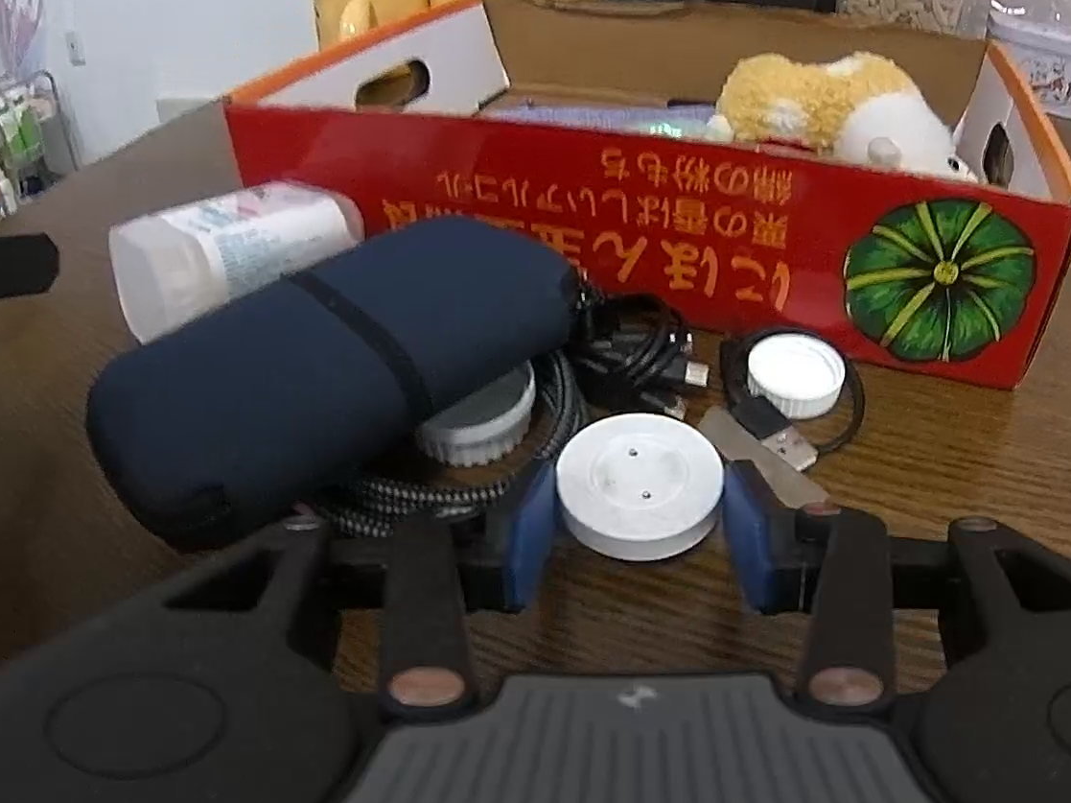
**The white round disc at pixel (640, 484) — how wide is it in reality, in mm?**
28 millimeters.

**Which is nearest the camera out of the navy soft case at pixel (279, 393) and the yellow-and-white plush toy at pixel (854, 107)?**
The navy soft case.

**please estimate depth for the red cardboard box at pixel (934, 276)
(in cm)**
20.2 centimeters.

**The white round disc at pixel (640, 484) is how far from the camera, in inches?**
4.7 inches.

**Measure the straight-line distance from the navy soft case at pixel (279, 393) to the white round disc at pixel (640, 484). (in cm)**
8.5 centimeters.

